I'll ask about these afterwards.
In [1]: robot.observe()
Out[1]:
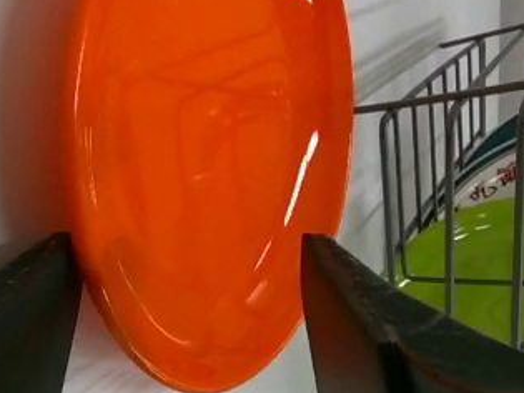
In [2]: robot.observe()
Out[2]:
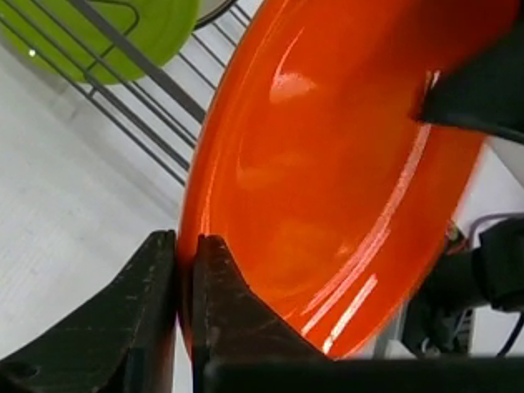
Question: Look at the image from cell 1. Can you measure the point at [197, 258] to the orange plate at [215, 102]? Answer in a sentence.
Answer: The orange plate at [215, 102] lies at a distance from the point at [197, 258] of about 4.4 cm.

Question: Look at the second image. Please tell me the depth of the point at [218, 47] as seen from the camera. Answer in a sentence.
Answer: The camera sees the point at [218, 47] at a depth of 60.3 cm.

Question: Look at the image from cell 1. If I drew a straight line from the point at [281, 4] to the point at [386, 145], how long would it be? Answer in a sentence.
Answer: The point at [386, 145] lies at a distance from the point at [281, 4] of about 12.7 cm.

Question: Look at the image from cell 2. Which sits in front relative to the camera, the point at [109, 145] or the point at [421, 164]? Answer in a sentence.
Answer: Comparing how far the point at [109, 145] and the point at [421, 164] are from the camera, the nearer is the point at [421, 164].

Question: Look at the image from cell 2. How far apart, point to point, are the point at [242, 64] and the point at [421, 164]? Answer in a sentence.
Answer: Going straight from the point at [242, 64] to the point at [421, 164] covers 12.5 cm.

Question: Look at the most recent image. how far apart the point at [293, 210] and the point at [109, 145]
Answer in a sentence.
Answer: A string stretched from the point at [293, 210] to the point at [109, 145] would measure 32.2 cm.

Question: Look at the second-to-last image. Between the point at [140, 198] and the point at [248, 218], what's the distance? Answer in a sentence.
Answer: In the real scene, the point at [140, 198] and the point at [248, 218] are separated by 5.2 cm, point to point.

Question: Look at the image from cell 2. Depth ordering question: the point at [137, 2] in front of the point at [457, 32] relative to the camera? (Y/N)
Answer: N

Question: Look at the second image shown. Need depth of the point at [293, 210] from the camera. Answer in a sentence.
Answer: From where the picture was taken, the point at [293, 210] is about 19.1 cm away.

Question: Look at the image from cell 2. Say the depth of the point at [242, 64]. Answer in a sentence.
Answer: The distance from the camera to the point at [242, 64] comes out to 12.3 cm.

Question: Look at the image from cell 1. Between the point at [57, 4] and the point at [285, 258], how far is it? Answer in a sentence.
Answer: The direct distance between the point at [285, 258] and the point at [57, 4] works out to 11.7 cm.

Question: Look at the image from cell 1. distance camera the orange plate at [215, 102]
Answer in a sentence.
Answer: From the lens, the orange plate at [215, 102] is about 18.2 cm away.

